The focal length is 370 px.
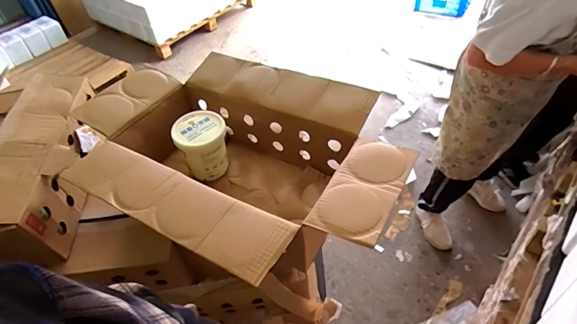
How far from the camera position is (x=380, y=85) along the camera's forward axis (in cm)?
239.0

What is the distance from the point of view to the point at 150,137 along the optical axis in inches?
36.17

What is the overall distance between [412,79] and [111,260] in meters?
2.055

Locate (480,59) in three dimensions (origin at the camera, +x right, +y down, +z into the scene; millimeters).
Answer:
(493, -263, 955)

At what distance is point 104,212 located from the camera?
2.870 ft

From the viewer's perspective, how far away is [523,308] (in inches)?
25.66

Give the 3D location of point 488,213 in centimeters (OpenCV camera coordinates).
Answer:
(87.2, 22.4, 162.3)

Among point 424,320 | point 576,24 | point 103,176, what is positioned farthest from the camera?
point 424,320

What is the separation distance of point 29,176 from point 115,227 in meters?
0.198

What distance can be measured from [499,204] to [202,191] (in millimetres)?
1455

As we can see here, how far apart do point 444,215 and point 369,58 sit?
4.355 ft

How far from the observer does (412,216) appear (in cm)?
167.1

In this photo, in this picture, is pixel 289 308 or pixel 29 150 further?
pixel 289 308

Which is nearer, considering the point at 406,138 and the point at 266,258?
the point at 266,258

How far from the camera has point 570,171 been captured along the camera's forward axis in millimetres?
867

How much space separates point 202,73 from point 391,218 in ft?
3.718

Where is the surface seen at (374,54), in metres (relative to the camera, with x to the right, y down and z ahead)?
(0.591, -0.739, 2.567)

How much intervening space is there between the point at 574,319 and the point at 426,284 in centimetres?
108.1

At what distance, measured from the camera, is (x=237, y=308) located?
905 mm

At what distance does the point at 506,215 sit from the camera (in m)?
1.603

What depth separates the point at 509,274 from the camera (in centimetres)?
81.3

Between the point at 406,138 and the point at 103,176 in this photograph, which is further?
the point at 406,138

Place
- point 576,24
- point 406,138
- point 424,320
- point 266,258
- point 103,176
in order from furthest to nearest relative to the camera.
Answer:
point 406,138, point 424,320, point 576,24, point 103,176, point 266,258
